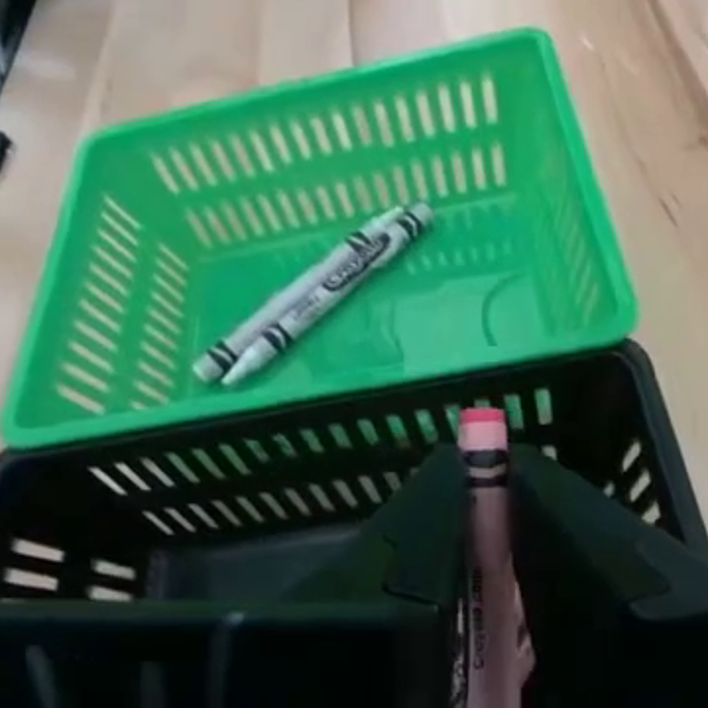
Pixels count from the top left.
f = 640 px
Suppose the gripper grabbed at its current spot and missed the grey crayon; from the camera's view, was the miss to the left or right of the grey crayon?
right
If a vertical line through the gripper splits the frame and I delete the piece holding the grey crayon, is it the left or right piece that gets deleted?
left
Which side of the green tray at 160,235 would you tap to send it away from the middle of the picture, left or right?
right
